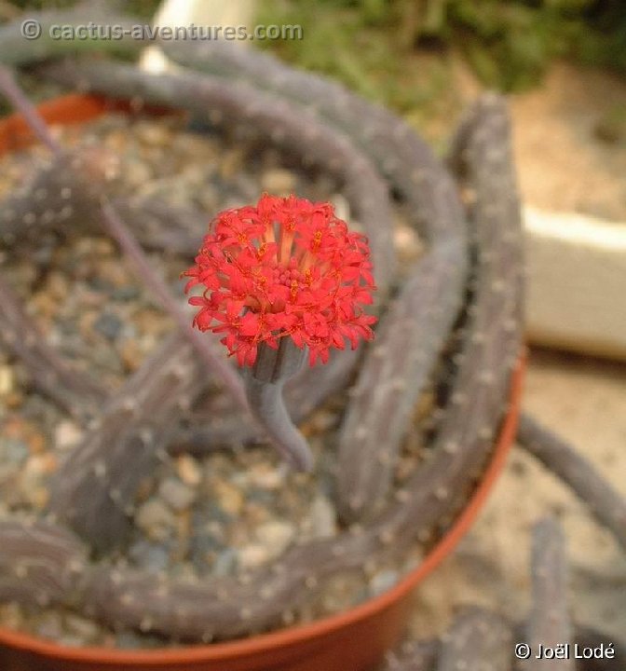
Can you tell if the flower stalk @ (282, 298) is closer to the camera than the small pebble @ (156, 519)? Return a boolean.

True

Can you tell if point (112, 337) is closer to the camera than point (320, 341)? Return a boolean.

False

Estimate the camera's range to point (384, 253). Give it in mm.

364 mm

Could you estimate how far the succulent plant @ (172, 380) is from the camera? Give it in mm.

330 mm

